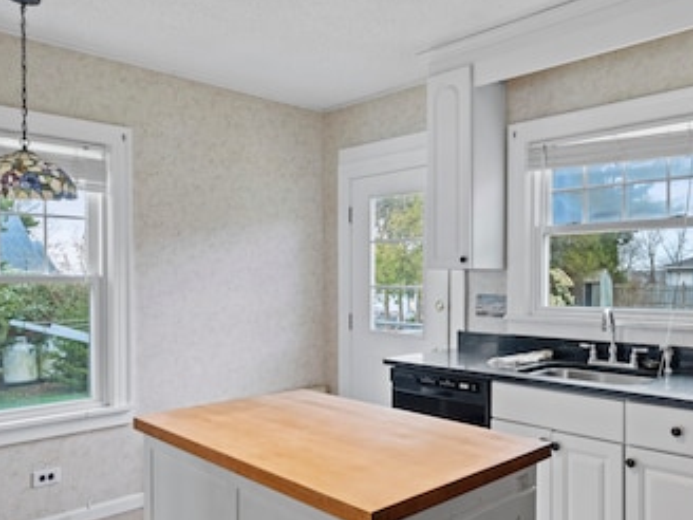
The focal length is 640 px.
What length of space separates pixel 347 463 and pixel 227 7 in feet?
7.57

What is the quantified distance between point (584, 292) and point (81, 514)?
2.98m

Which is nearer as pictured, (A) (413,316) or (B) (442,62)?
(B) (442,62)

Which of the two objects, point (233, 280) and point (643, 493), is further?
point (233, 280)

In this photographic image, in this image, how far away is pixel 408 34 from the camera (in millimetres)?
3347

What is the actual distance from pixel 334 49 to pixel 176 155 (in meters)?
1.22

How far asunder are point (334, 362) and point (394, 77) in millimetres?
2069

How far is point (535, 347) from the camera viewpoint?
3.30m

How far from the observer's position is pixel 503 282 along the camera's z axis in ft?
11.6

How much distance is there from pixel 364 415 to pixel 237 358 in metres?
2.43

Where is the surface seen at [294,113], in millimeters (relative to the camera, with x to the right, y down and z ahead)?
(-348, -1047, 4708)

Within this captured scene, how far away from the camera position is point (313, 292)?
15.7ft

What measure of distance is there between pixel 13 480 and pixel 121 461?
1.82 ft

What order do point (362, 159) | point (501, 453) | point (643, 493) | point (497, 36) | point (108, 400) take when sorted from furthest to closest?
point (362, 159) > point (108, 400) > point (497, 36) > point (643, 493) > point (501, 453)

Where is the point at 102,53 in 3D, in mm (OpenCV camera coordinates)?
(-1330, -1136, 3771)

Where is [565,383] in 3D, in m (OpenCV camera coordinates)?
(0.90, 0.51, 2.52)

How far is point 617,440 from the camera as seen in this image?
2.33 meters

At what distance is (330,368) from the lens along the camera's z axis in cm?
480

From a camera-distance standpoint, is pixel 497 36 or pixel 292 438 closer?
pixel 292 438

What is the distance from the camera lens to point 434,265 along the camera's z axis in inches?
140

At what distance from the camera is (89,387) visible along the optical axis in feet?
12.5

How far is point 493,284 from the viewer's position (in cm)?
359

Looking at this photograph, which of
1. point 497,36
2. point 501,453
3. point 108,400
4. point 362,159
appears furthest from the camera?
point 362,159
